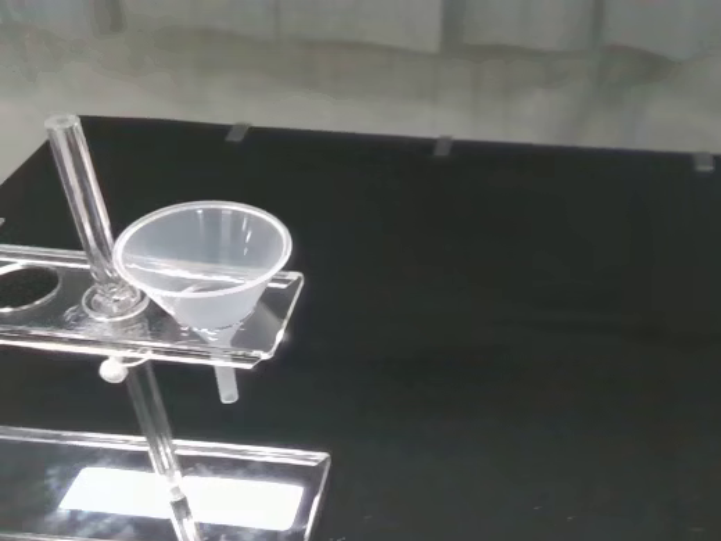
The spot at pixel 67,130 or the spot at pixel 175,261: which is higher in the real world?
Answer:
spot at pixel 67,130
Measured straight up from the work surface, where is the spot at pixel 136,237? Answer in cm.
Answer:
21.4
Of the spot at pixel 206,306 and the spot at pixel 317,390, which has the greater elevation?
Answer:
spot at pixel 206,306
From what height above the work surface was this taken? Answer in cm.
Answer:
46.8
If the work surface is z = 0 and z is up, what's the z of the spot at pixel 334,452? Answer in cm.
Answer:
0.0
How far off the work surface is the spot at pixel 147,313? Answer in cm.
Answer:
17.7
